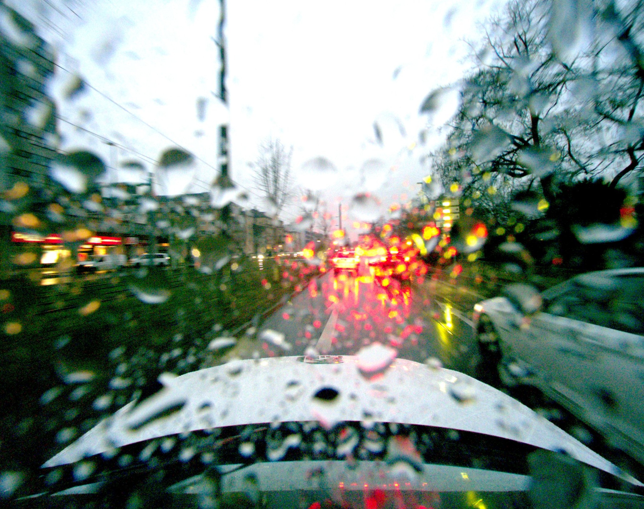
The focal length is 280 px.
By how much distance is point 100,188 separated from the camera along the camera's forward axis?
21.5 metres

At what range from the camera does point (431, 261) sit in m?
23.4

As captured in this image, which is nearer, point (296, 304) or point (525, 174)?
point (296, 304)

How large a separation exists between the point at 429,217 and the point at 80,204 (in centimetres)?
2774

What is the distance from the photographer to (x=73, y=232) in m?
35.6

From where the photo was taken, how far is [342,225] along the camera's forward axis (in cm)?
4942

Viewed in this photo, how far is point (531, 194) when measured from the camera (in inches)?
936

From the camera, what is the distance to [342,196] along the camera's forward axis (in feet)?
160

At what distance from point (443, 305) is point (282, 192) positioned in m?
8.57

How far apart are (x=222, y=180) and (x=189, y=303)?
3.52 meters

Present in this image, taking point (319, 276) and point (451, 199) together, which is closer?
point (319, 276)

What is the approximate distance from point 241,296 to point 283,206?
16.2ft

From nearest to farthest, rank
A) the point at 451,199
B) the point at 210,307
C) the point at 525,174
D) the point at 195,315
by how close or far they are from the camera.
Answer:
the point at 195,315 → the point at 210,307 → the point at 525,174 → the point at 451,199

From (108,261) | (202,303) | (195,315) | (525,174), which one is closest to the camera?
(195,315)

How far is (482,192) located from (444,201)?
2.65 m

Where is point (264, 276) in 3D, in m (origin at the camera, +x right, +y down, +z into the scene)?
(-3.38, 1.23, 16.59)

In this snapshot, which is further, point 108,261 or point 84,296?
point 108,261

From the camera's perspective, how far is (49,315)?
6528 millimetres

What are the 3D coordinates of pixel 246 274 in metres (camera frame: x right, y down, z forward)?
(-4.75, 1.19, 17.80)

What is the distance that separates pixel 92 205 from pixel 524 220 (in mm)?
30357

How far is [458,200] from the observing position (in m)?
22.8

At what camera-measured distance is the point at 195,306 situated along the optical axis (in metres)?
7.25

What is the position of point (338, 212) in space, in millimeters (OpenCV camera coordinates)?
(2920, -7277, 49296)
